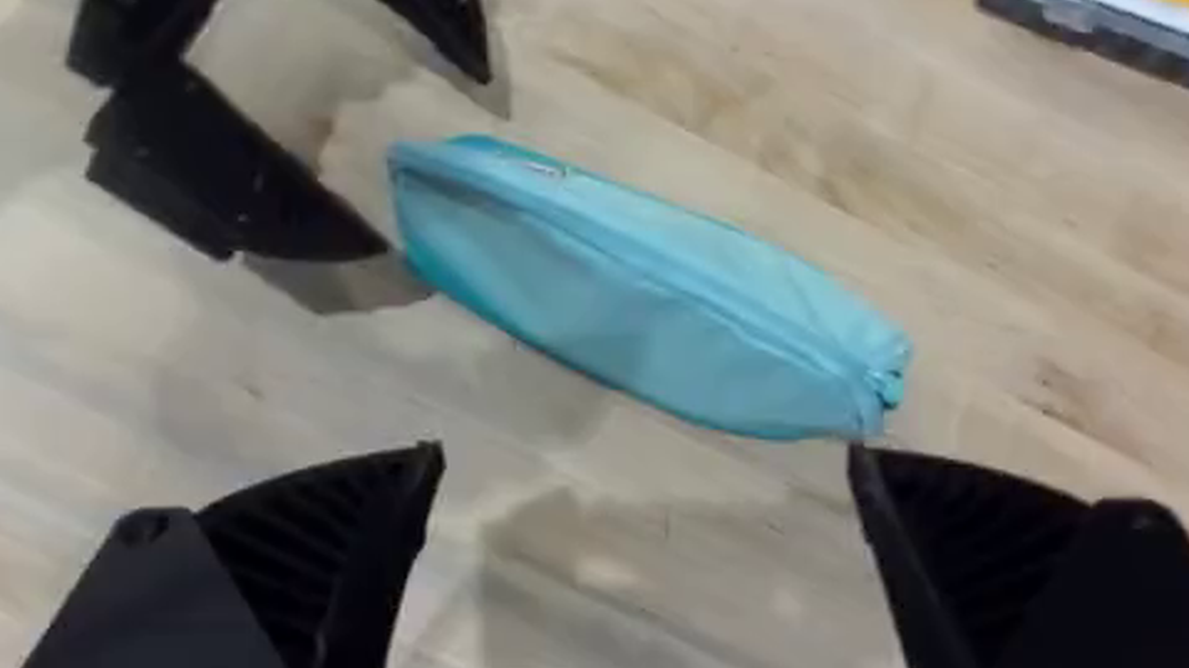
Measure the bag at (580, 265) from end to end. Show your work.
True span: about 23.2 cm
Edges: (393, 183), (892, 404)
Span in pixels = sqrt((892 - 393)^2 + (404 - 183)^2) = 546 px
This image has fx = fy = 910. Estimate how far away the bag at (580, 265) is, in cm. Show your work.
Distance = focal length * true span / span in pixels = 910 * 23.2 / 546 = 38.7 cm
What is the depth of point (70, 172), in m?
0.425
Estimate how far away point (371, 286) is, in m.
0.433
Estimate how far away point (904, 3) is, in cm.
47.5
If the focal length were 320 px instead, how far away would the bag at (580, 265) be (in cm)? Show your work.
Distance = focal length * true span / span in pixels = 320 * 23.2 / 546 = 13.6 cm
